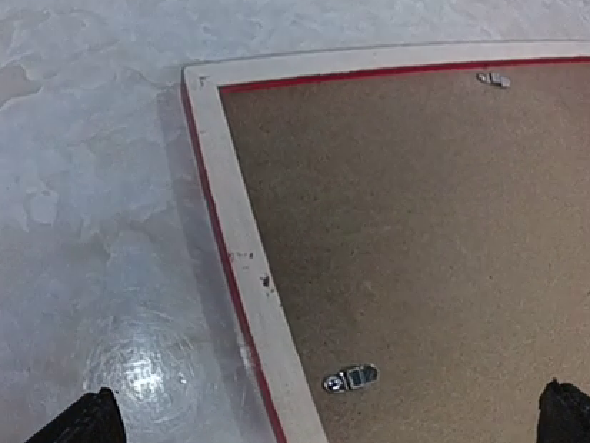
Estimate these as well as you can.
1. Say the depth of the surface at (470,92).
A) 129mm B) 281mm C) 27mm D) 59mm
B
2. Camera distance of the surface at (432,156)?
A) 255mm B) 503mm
A
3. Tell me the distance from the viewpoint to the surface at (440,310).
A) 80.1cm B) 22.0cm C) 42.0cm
B
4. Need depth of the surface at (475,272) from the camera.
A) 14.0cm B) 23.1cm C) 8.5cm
B
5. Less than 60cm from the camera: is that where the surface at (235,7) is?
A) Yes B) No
A
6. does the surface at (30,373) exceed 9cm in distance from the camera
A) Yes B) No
A
